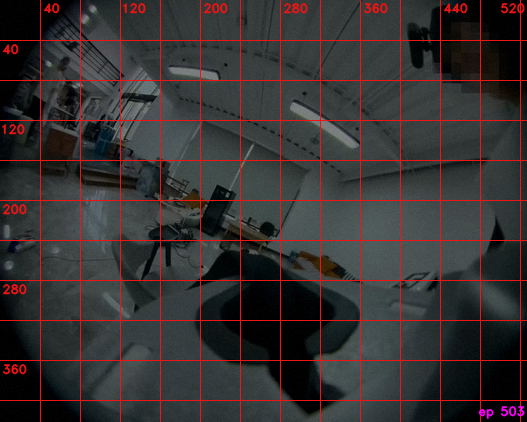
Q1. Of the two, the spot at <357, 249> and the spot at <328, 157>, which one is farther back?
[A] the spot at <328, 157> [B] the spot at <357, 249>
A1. [A] the spot at <328, 157>

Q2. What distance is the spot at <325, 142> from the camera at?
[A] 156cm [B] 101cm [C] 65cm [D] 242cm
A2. [D] 242cm

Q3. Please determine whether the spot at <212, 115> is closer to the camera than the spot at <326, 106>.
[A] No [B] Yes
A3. [A] No

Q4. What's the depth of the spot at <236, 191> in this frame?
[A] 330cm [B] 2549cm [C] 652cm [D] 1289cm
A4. [A] 330cm

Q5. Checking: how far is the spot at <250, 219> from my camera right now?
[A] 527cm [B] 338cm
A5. [B] 338cm

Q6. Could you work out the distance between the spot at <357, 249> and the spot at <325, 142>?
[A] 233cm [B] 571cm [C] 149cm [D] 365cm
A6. [A] 233cm

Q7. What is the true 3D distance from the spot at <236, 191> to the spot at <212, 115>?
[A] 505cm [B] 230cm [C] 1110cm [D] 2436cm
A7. [B] 230cm

